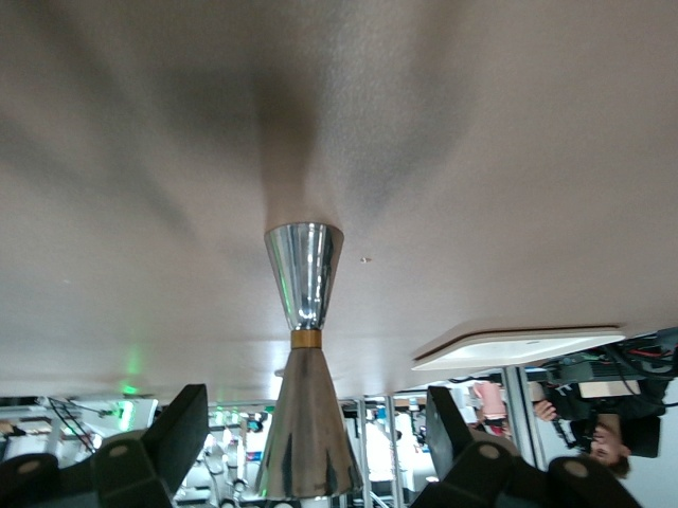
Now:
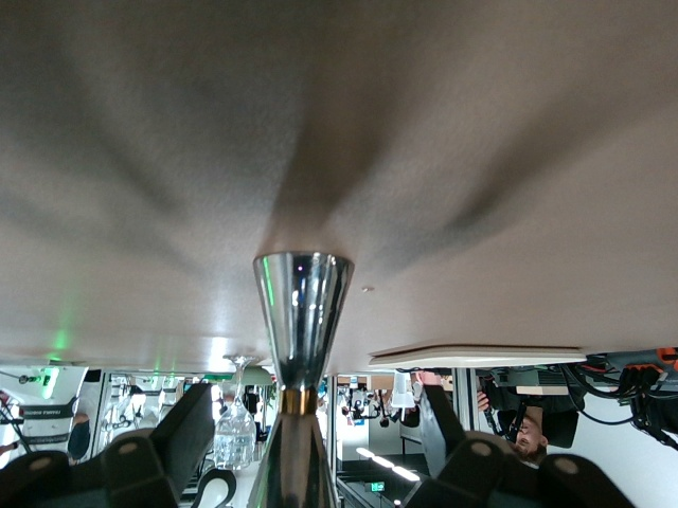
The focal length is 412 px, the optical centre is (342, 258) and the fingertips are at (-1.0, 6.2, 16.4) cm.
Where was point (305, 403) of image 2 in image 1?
[311, 340]
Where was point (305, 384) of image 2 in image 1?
[311, 325]
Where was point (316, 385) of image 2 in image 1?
[322, 331]
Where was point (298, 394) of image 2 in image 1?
[304, 331]
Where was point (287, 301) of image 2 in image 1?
[290, 262]
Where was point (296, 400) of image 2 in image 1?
[303, 337]
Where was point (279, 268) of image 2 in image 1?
[282, 238]
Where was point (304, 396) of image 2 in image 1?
[310, 333]
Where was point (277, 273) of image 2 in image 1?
[279, 241]
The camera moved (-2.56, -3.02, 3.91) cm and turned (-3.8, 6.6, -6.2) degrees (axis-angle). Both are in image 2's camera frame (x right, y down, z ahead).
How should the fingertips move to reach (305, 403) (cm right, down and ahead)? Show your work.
Match in image 1: (311, 340)
Lens distortion: small
Without the rotation = (311, 340) rotated by (3.8, -6.6, 6.2) degrees = (256, 307)
Shift in y = 307 - 403 = -96 px
Pixels from centre = 307 - 258 = 49 px
Depth = (focal length * move down - pixels from centre * move ahead) / shift = (412 * (-3.02) - 49 * 3.91) / (-96) = (-1244.24 - 191.59) / (-96) = -1435.83 / (-96) = 15.0 cm
Right of the camera = (x - centre x) * depth / focal length = (305 - 342) * 15.0 / 412 = -1.3 cm
Down from the camera = (y - centre y) * depth / focal length = (403 - 258) * 15.0 / 412 = 5.3 cm
From the fingertips = (right, down, depth) - fingertips = (-1.3, 5.3, 15.0) - (-1.0, 6.2, 16.4) = (-0.3, -0.9, -1.4) cm
Between the fingers? maybe
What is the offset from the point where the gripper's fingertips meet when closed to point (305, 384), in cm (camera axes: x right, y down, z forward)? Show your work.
Match in image 1: (311, 325)
Lens distortion: small
Without the rotation = (311, 325) rotated by (3.8, -6.6, 6.2) degrees = (257, 292)
Shift in y = 292 - 384 = -92 px
Pixels from centre = 292 - 258 = 34 px
Depth = (focal length * move down - pixels from centre * move ahead) / shift = (412 * (-3.02) - 34 * 3.91) / (-92) = (-1244.24 - 132.94) / (-92) = -1377.18 / (-92) = 15.0 cm
Right of the camera = (x - centre x) * depth / focal length = (305 - 342) * 15.0 / 412 = -1.3 cm
Down from the camera = (y - centre y) * depth / focal length = (384 - 258) * 15.0 / 412 = 4.6 cm
From the fingertips = (right, down, depth) - fingertips = (-1.3, 4.6, 15.0) - (-1.0, 6.2, 16.4) = (-0.3, -1.6, -1.4) cm
Between the fingers? maybe
